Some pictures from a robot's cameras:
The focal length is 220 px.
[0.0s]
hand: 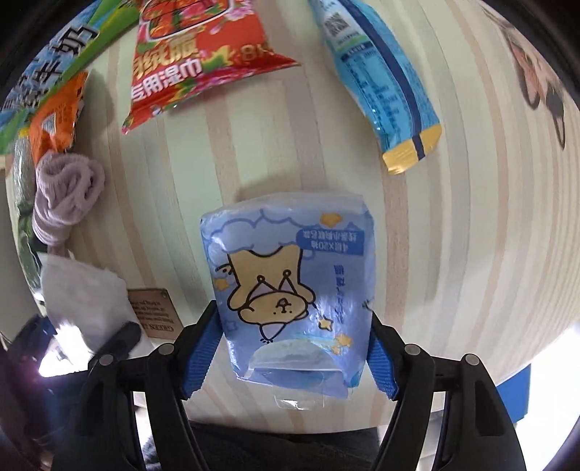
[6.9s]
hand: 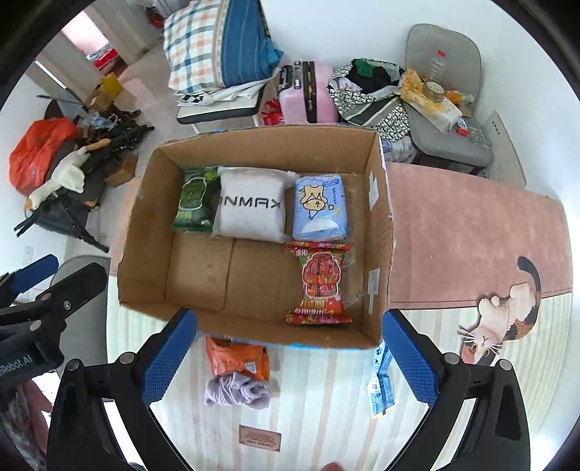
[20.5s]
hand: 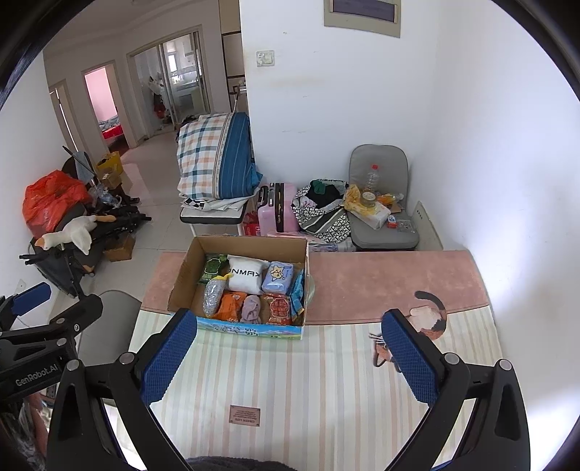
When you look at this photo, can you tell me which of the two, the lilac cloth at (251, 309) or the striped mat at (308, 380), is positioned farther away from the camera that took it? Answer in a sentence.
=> Of the two, the lilac cloth at (251, 309) and the striped mat at (308, 380), the farther is the lilac cloth.
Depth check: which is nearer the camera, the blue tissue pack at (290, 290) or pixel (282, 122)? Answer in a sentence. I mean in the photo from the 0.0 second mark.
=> Of the blue tissue pack at (290, 290) and pixel (282, 122), nearest the camera position is the blue tissue pack at (290, 290).
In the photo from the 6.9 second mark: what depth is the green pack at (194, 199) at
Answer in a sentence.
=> The green pack at (194, 199) has a depth from the camera of 12.3 in.
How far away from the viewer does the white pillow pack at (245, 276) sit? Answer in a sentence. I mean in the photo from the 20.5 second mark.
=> From the lens, the white pillow pack at (245, 276) is about 23.5 in away.
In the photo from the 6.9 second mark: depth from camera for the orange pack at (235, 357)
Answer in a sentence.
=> The orange pack at (235, 357) is at a depth of 11.1 in.
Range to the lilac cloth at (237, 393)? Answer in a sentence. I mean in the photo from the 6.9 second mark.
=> The lilac cloth at (237, 393) lies at roughly 10.2 in from the camera.
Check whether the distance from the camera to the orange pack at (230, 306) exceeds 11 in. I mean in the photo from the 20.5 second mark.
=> Yes.
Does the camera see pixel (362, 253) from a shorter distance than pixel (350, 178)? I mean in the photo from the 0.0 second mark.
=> Yes.
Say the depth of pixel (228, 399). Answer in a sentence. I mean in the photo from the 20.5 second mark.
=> The photo places pixel (228, 399) at a depth of 17.0 in.
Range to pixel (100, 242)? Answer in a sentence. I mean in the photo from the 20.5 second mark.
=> Relative to the camera, pixel (100, 242) sits at a depth of 57.7 in.
